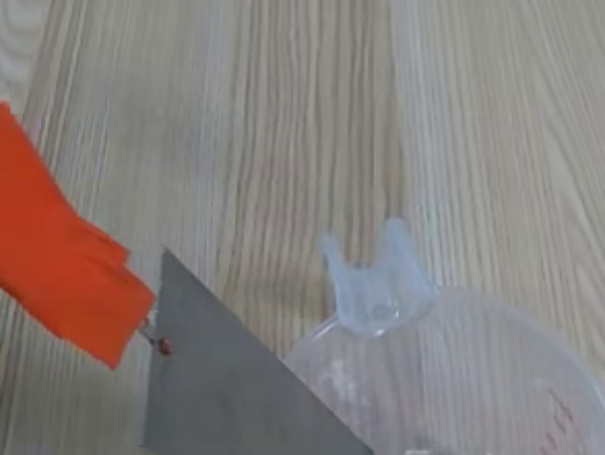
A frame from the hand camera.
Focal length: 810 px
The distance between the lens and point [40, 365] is 293 mm.
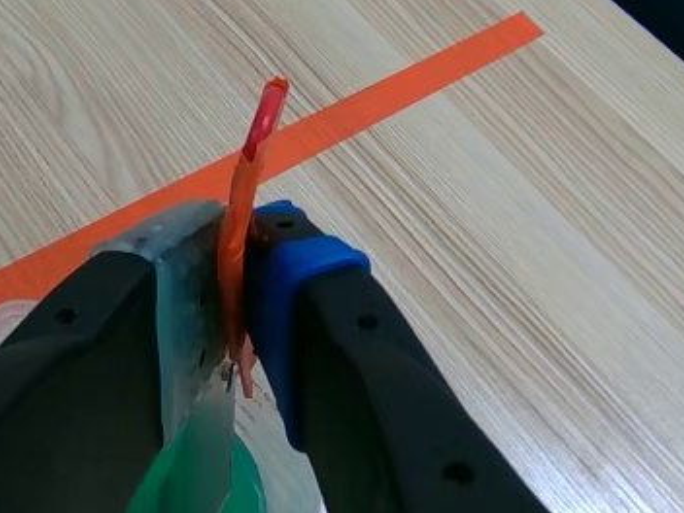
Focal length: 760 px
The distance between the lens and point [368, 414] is 76 mm.
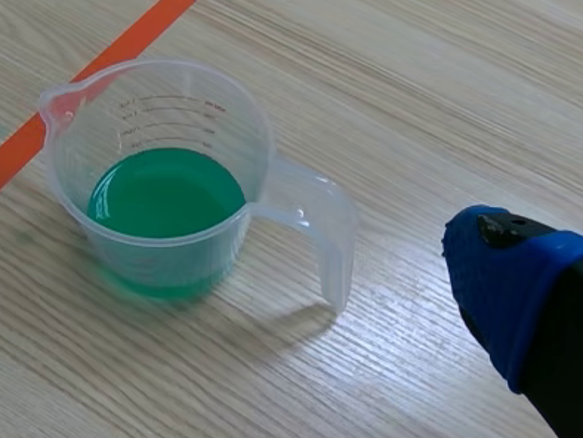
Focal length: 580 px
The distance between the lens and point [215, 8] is 397 mm.
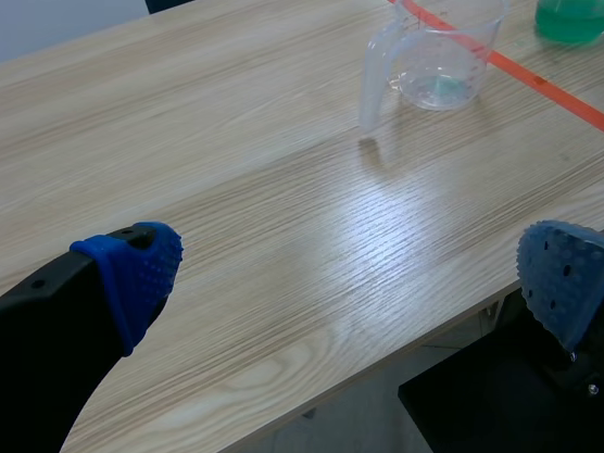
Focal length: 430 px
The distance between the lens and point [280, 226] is 337 mm.
